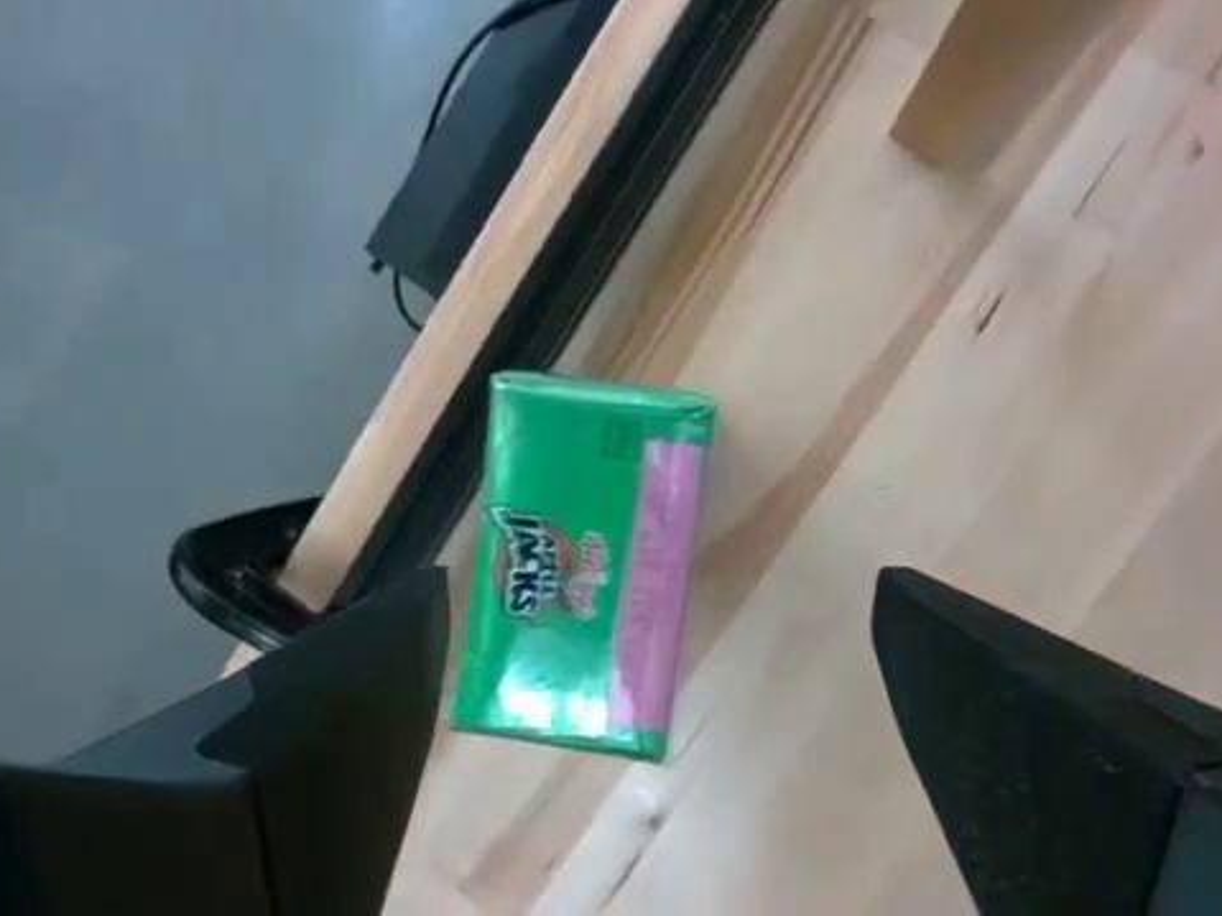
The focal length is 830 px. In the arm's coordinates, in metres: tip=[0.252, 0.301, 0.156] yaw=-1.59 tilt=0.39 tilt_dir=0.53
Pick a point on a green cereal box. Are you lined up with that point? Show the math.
Green cereal box: at (595, 447)
Where the gripper would land: (703, 562)
Offset right in the picture ≈ -0.019 m
Offset up in the picture ≈ 0.022 m
Picture right, in the arm's axes = (cos(yaw), sin(yaw)) = (cos(-1.59), sin(-1.59)) = (-0.019, -1.000)
Picture up, in the arm's axes = (-sin(yaw), cos(yaw)) = (1.000, -0.019)
Move = offset right · picture right + offset up · picture up = -0.019 · (-0.019, -1.000) + 0.022 · (1.000, -0.019) = (0.022, 0.019) m
Target = tip + move = (0.252, 0.301) + (0.022, 0.019) = (0.274, 0.320) m
Length of the move = √(0.022² + 0.019²) = 0.029 m
Lined up (within 0.02 m)? 0.029 ≥ 0.02, so no
